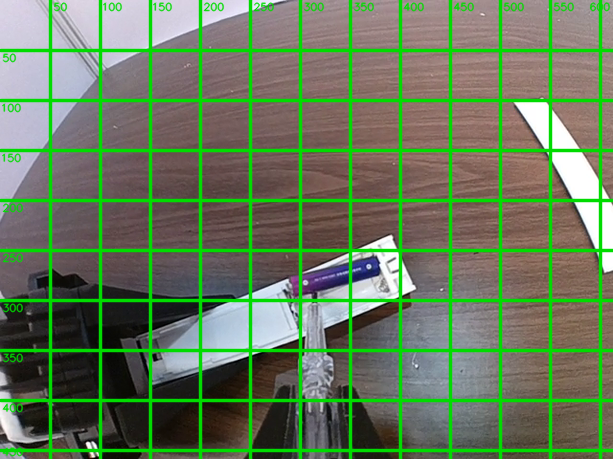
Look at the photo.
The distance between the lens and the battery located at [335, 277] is 14.6 cm.
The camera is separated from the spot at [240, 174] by 25.0 cm.
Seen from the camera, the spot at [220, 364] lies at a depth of 14.7 cm.
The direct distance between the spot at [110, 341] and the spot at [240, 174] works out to 15.8 cm.
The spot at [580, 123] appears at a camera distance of 18.6 cm.
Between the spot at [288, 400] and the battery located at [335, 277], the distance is 7.3 cm.
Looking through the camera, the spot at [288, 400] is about 7.9 cm away.
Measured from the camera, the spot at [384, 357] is 15.1 cm away.
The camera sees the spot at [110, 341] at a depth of 13.6 cm.
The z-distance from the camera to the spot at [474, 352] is 13.9 cm.
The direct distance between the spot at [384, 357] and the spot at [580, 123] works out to 23.3 cm.
